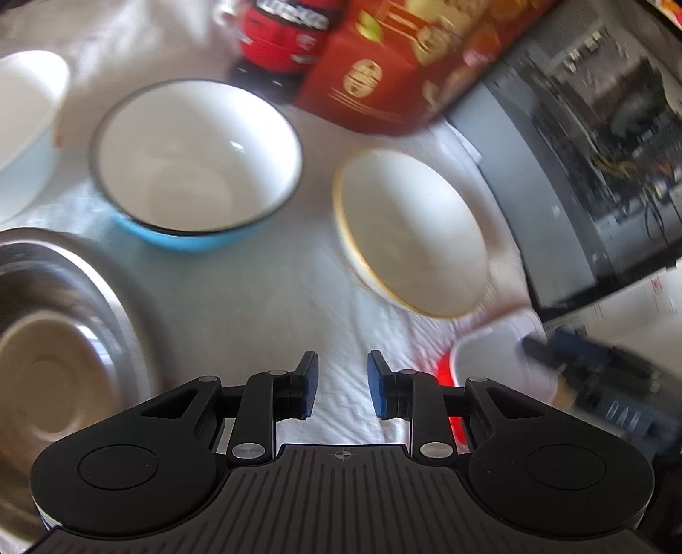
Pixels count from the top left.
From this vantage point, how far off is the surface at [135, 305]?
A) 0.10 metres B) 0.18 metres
B)
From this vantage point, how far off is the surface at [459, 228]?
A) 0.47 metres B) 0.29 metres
B)
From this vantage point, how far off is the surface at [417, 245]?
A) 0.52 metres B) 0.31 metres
B)
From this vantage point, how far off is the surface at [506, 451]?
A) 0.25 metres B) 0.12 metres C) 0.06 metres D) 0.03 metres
C)
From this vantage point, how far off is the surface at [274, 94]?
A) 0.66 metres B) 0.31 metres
B)
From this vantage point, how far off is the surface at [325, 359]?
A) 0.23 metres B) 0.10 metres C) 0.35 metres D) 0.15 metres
A)
